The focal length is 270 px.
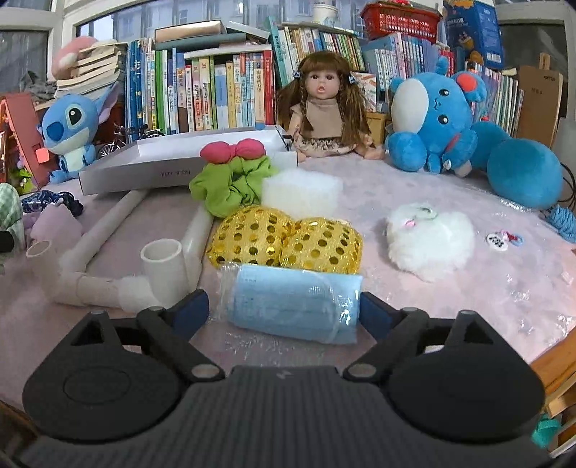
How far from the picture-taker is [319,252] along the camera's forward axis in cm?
16.7

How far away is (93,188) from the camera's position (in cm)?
29.1

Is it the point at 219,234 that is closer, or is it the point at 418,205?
the point at 219,234

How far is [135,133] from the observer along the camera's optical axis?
1.732ft

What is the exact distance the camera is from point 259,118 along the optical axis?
0.594 m

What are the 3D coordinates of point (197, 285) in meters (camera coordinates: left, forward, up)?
(0.061, 0.179, -0.039)

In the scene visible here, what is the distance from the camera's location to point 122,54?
1.511ft

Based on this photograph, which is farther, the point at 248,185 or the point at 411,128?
the point at 411,128

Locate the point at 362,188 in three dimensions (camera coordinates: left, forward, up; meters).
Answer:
(-0.106, 0.357, 0.057)

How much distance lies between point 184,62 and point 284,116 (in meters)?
0.278

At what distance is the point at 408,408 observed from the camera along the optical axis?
0.041 metres

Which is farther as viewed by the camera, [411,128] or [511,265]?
[411,128]

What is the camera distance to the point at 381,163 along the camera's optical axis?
0.474 m

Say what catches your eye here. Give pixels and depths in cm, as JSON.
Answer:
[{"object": "pink bow", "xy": [232, 151], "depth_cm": 26.3}, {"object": "white sponge", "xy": [302, 192], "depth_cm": 22.9}, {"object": "green scrunchie", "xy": [230, 187], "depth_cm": 25.6}, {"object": "white fluffy pompom", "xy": [428, 241], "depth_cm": 18.3}, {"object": "doll", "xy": [322, 111], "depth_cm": 48.6}, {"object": "blue plush", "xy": [436, 119], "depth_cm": 41.5}]

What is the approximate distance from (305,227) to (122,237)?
0.183 meters

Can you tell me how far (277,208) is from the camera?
0.231 meters

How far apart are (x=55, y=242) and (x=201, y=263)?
0.154 metres
